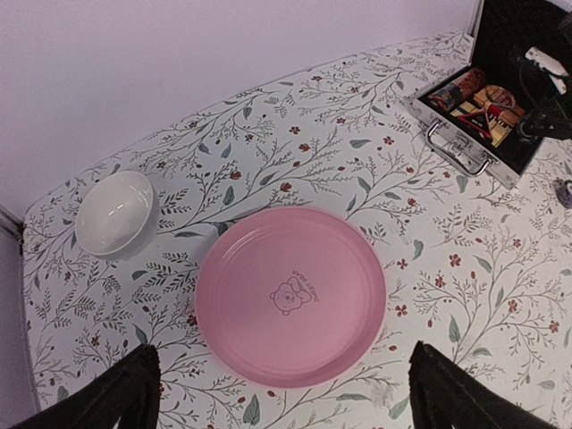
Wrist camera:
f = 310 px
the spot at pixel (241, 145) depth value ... 0.446 m.
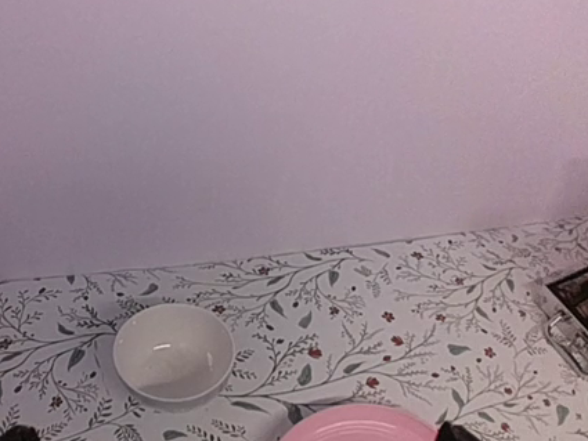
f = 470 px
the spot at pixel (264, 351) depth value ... 0.514 m.
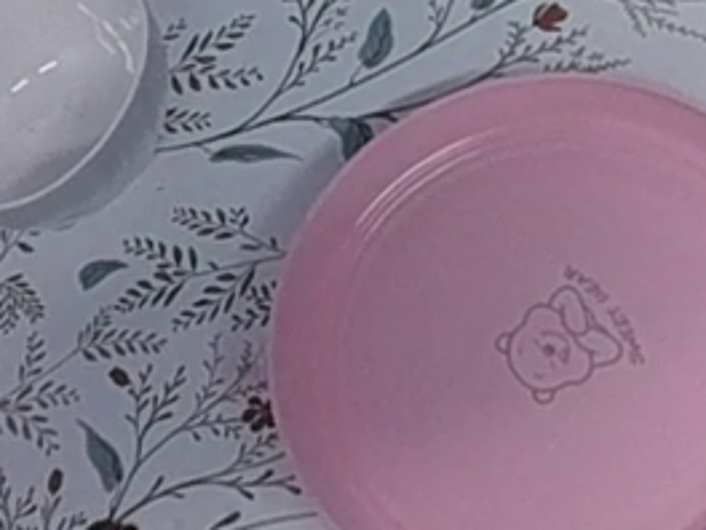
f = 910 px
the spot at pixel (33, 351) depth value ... 0.375 m.
